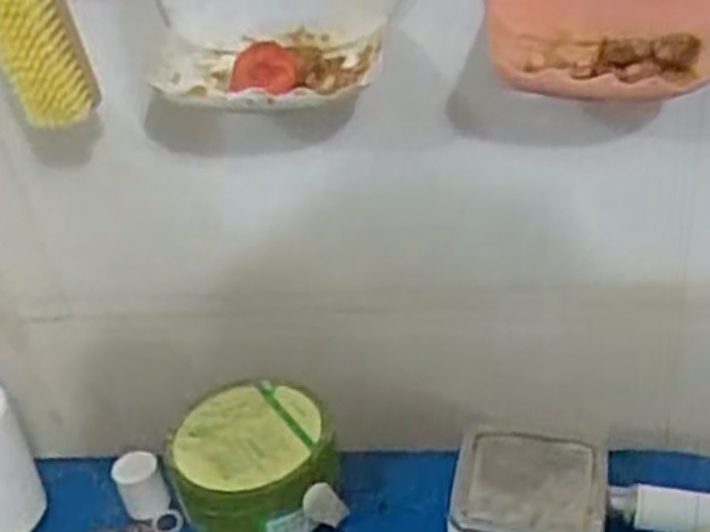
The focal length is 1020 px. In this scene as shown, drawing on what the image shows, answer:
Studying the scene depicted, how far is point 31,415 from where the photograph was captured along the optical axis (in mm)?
805

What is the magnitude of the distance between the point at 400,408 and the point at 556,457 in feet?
0.589

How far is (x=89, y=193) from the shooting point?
71.0cm

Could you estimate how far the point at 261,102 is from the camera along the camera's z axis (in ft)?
1.829

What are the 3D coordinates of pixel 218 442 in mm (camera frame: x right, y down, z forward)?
(-82, 107, 626)

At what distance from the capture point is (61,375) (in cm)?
79.3

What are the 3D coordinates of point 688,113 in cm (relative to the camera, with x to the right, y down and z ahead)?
(20.1, -9.3, 60.3)

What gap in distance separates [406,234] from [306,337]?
0.121 meters

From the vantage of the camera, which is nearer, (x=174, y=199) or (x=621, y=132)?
(x=621, y=132)

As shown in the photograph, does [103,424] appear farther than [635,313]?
Yes

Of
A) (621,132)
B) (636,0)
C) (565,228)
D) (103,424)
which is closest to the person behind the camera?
(636,0)

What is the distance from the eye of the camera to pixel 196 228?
723 mm

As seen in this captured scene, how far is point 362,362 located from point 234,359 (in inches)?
3.93

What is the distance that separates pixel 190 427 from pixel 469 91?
267mm

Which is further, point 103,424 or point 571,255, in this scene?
point 103,424

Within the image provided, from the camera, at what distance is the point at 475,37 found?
0.601m

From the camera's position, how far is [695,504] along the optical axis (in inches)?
22.68

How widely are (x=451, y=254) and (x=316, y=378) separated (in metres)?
0.150

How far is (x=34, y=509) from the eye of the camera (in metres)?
0.652

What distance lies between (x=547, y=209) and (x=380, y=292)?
134 millimetres

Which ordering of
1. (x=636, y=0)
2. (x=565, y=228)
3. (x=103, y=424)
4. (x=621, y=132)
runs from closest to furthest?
(x=636, y=0), (x=621, y=132), (x=565, y=228), (x=103, y=424)

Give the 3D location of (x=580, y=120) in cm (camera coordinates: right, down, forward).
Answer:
(13.7, -8.8, 61.3)

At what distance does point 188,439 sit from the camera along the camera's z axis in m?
0.631
